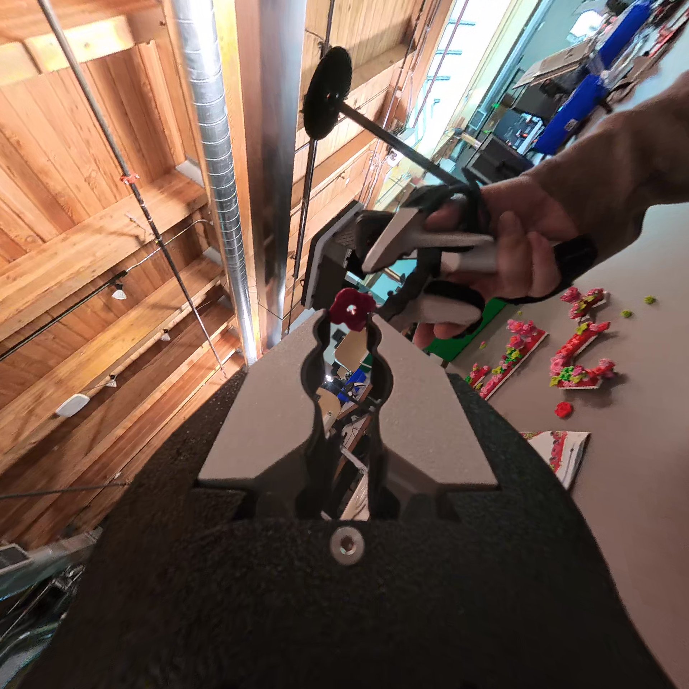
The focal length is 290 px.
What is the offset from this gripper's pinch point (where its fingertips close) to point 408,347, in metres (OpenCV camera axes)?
(0.024, 0.016, -0.045)

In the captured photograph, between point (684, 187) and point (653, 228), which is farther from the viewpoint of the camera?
point (653, 228)

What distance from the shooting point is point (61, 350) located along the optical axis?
2.976m

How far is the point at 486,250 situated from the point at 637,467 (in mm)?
182

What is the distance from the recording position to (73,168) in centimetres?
210.6

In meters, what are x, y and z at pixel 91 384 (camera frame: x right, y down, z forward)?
(-2.688, 0.425, 3.074)

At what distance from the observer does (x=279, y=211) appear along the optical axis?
9.873 feet

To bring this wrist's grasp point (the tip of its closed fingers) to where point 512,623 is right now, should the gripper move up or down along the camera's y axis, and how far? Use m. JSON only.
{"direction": "down", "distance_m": 0.055}

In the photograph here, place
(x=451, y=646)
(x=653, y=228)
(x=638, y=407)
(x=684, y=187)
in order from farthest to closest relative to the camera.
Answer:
1. (x=653, y=228)
2. (x=638, y=407)
3. (x=684, y=187)
4. (x=451, y=646)

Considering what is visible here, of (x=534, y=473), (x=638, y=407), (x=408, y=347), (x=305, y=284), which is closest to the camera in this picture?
(x=534, y=473)

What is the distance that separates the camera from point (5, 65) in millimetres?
1326

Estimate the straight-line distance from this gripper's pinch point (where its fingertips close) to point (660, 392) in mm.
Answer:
253

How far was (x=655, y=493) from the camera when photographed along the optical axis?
0.181 metres

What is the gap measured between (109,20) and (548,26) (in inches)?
246.50

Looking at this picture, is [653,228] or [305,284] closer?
[653,228]

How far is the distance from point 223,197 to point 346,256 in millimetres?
2325

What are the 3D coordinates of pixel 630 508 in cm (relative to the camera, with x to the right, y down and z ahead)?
(18.6, 10.7, 18.8)

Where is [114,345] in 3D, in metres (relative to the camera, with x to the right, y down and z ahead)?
(-2.571, 0.010, 3.234)

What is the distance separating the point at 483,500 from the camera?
6.0 centimetres

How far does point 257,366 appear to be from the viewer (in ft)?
0.317

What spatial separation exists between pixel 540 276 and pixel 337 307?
0.142m

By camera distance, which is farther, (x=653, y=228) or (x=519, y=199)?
(x=653, y=228)

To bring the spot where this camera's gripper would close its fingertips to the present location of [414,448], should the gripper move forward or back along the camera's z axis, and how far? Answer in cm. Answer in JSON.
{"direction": "back", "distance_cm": 8.2}

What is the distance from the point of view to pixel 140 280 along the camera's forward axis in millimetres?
3302

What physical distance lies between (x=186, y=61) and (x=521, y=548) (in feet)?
7.995

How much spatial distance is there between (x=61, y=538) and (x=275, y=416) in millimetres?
7353

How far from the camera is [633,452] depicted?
208 mm
